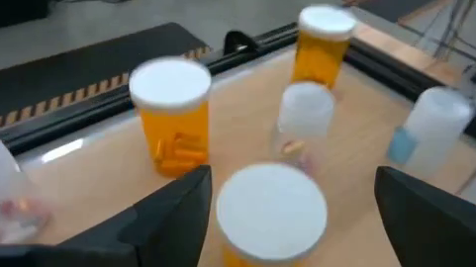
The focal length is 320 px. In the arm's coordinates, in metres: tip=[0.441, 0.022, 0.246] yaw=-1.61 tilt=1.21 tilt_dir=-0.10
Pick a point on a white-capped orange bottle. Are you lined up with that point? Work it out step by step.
White-capped orange bottle: pixel (271, 215)
Where the gripper would land, going straight down: (281, 218)
Gap right in the image ~ -0.004 m
Gap up in the image ~ 0.001 m
Image right, in the arm's axes = (cos(yaw), sin(yaw)) = (cos(-1.61), sin(-1.61)) = (-0.039, -0.999)
Image up, in the arm's axes = (-sin(yaw), cos(yaw)) = (0.999, -0.039)
Move = gap right * image right + gap up * image up = -0.004 * (-0.039, -0.999) + 0.001 * (0.999, -0.039) = (0.001, 0.004) m
New position = tip + move = (0.441, 0.022) + (0.001, 0.004) = (0.442, 0.026) m
Length of the move = sqrt(0.001**2 + 0.004**2) = 0.004 m
Lined up (within 0.02 m)? 0.004 < 0.02, so yes
